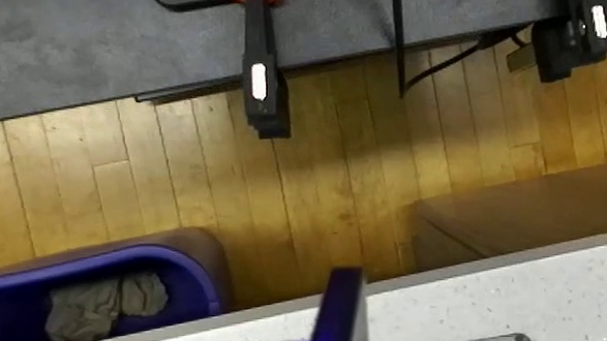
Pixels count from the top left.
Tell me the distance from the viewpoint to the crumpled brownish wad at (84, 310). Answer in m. 1.19 m.
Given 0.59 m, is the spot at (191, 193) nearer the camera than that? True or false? False.
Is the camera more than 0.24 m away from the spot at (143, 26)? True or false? True.
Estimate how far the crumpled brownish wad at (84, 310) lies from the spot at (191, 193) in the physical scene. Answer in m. 0.24 m.
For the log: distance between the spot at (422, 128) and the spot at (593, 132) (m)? 0.31 m.
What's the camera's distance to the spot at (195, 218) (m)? 1.26 m.
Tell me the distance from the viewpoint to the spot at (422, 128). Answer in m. 1.27 m.
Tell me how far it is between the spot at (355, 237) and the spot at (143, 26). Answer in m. 0.86 m.
